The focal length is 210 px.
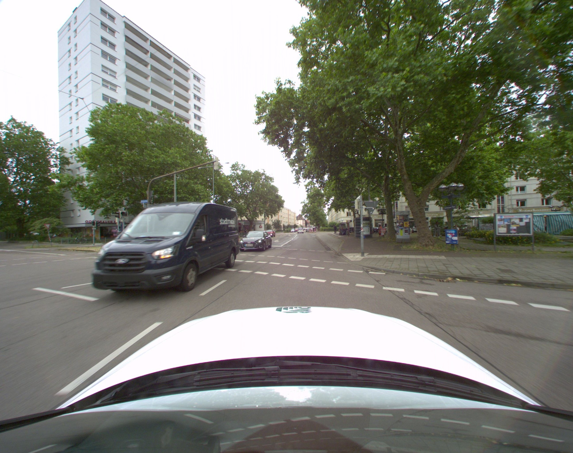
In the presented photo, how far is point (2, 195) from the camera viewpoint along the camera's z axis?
35119mm

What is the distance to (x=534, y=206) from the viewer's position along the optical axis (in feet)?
152

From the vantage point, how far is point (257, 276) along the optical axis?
7034 mm

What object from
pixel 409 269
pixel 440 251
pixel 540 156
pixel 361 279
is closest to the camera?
pixel 361 279

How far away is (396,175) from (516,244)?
33.3ft

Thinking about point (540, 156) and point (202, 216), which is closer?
point (202, 216)

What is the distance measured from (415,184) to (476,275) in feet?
67.9

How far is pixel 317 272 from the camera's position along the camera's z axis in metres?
7.81

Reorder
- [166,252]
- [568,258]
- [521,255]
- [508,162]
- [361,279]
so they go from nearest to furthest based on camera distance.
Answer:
[166,252] → [361,279] → [568,258] → [521,255] → [508,162]

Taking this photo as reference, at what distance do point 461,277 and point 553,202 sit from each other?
63.6 meters

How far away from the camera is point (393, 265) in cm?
870

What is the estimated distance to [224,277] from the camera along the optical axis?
699cm

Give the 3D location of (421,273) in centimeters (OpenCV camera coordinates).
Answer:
(437, 158, 716)

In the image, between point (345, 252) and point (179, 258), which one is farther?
point (345, 252)

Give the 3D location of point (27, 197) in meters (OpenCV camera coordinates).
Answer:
(-45.47, -4.76, 37.02)

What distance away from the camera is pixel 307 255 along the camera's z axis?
13.2 metres

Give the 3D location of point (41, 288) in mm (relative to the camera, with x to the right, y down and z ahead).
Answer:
(-7071, 1781, 6080)

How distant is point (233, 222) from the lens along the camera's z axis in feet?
29.1

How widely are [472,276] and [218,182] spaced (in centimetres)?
3617

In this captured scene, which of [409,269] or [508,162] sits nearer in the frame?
[409,269]

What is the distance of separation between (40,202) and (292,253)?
176 ft

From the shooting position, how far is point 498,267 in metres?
7.64

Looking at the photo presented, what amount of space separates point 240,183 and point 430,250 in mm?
45472
